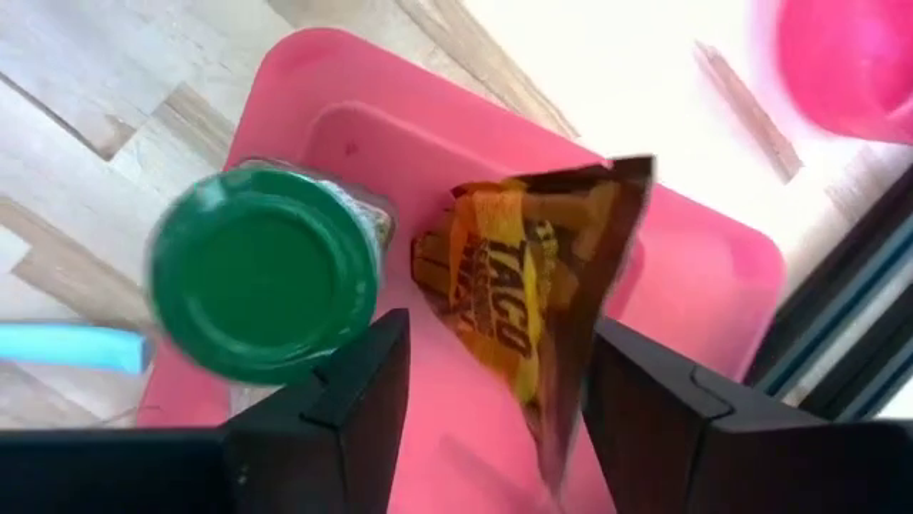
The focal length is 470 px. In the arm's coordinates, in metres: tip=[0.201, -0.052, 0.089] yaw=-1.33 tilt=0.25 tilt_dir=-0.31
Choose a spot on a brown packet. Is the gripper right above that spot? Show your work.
Brown packet: pixel (518, 261)
Where the gripper would land: (477, 302)
Gap right in the picture ≈ 0.008 m
Gap up in the picture ≈ 0.015 m
Picture right, in the arm's axes = (cos(yaw), sin(yaw)) = (cos(-1.33), sin(-1.33)) = (0.238, -0.971)
Picture up, in the arm's axes = (-sin(yaw), cos(yaw)) = (0.971, 0.238)
Move = gap right · picture right + gap up · picture up = 0.008 · (0.238, -0.971) + 0.015 · (0.971, 0.238) = (0.016, -0.004) m
New position = tip + move = (0.201, -0.052) + (0.016, -0.004) = (0.217, -0.056) m
Distance to move = √(0.016² + (-0.004)²) = 0.016 m
Lined up (within 0.02 m)? 0.016 < 0.02, so yes
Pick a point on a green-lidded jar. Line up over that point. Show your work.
Green-lidded jar: pixel (271, 242)
Where the gripper would land: (477, 302)
Gap right in the picture ≈ -0.047 m
Gap up in the picture ≈ 0.024 m
Picture right, in the arm's axes = (cos(yaw), sin(yaw)) = (cos(-1.33), sin(-1.33)) = (0.238, -0.971)
Picture up, in the arm's axes = (-sin(yaw), cos(yaw)) = (0.971, 0.238)
Move = gap right · picture right + gap up · picture up = -0.047 · (0.238, -0.971) + 0.024 · (0.971, 0.238) = (0.012, 0.051) m
New position = tip + move = (0.201, -0.052) + (0.012, 0.051) = (0.213, -0.001) m
Distance to move = √(0.012² + 0.051²) = 0.052 m
Lined up before moving (within 0.02 m)? 0.052 ≥ 0.02, so no
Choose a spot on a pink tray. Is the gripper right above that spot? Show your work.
Pink tray: pixel (353, 114)
Where the gripper would land: (477, 302)
Gap right in the picture ≈ -0.039 m
Gap up in the picture ≈ 0.062 m
Picture right, in the arm's axes = (cos(yaw), sin(yaw)) = (cos(-1.33), sin(-1.33)) = (0.238, -0.971)
Picture up, in the arm's axes = (-sin(yaw), cos(yaw)) = (0.971, 0.238)
Move = gap right · picture right + gap up · picture up = -0.039 · (0.238, -0.971) + 0.062 · (0.971, 0.238) = (0.051, 0.053) m
New position = tip + move = (0.201, -0.052) + (0.051, 0.053) = (0.252, 0.001) m
Distance to move = √(0.051² + 0.053²) = 0.074 m
Lined up (within 0.02 m)? 0.074 ≥ 0.02, so no
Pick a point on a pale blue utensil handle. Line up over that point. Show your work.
Pale blue utensil handle: pixel (52, 343)
Where the gripper would land: (477, 302)
Gap right in the picture ≈ -0.156 m
Gap up in the picture ≈ -0.026 m
Picture right, in the arm's axes = (cos(yaw), sin(yaw)) = (cos(-1.33), sin(-1.33)) = (0.238, -0.971)
Picture up, in the arm's axes = (-sin(yaw), cos(yaw)) = (0.971, 0.238)
Move = gap right · picture right + gap up · picture up = -0.156 · (0.238, -0.971) + (-0.026) · (0.971, 0.238) = (-0.062, 0.145) m
New position = tip + move = (0.201, -0.052) + (-0.062, 0.145) = (0.139, 0.093) m
Distance to move = √((-0.062)² + 0.145²) = 0.158 m
Lined up before moving (within 0.02 m)? 0.158 ≥ 0.02, so no
